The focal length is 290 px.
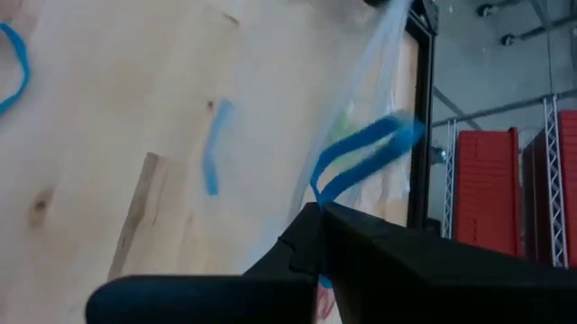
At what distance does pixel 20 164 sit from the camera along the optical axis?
0.18 metres

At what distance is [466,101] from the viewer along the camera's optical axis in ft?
7.83

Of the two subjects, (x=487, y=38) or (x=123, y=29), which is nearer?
(x=123, y=29)

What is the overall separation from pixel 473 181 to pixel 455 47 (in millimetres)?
1706

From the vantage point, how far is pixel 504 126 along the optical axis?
126.8cm

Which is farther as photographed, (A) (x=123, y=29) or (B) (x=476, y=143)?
(B) (x=476, y=143)

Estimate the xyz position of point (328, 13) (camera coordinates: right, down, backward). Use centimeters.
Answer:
(5.1, -19.6, -37.7)

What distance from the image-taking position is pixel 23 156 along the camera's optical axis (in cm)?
18.5

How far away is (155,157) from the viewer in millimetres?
232

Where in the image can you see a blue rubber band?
(361, 154)

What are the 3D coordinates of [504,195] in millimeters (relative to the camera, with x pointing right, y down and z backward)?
(835, 123, -1125)

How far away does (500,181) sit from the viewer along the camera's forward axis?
3.763ft

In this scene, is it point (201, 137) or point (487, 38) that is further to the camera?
point (487, 38)

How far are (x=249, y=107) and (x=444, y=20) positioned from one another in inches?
103.94

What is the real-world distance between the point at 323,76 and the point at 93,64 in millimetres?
237

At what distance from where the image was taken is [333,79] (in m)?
0.37

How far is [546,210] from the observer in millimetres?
950
